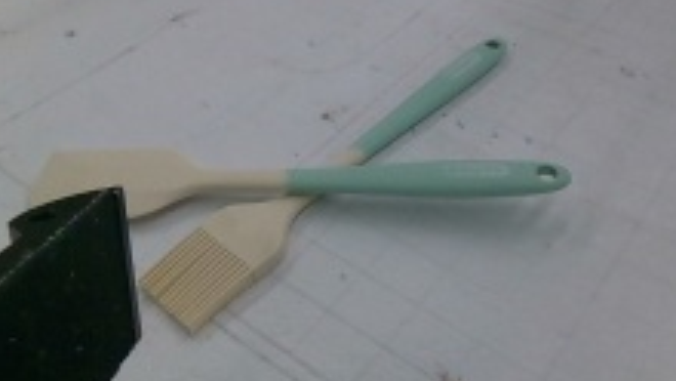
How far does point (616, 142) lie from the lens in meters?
0.279

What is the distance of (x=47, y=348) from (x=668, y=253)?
22.1 cm

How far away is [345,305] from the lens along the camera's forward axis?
230mm

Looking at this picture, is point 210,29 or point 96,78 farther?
point 210,29

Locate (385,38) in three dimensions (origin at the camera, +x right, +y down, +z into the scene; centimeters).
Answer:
(2.5, -7.8, 34.1)

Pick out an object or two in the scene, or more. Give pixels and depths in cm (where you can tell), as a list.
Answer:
- brush (198, 278): 23.6 cm
- cream spatula (96, 179)

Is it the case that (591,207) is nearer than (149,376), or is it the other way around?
(149,376)

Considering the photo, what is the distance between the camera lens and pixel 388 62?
1.072ft

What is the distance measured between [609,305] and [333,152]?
126mm

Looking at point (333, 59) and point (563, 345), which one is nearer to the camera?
point (563, 345)

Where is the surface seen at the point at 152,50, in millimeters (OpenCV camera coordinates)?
(-93, -71, 344)

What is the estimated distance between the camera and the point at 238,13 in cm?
36.5

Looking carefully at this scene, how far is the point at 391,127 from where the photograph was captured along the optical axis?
28.6 cm

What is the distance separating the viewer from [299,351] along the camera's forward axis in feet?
0.718

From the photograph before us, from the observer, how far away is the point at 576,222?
0.249m

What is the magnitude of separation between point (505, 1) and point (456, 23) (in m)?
0.036

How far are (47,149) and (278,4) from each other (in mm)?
145

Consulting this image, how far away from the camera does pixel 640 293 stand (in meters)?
0.225
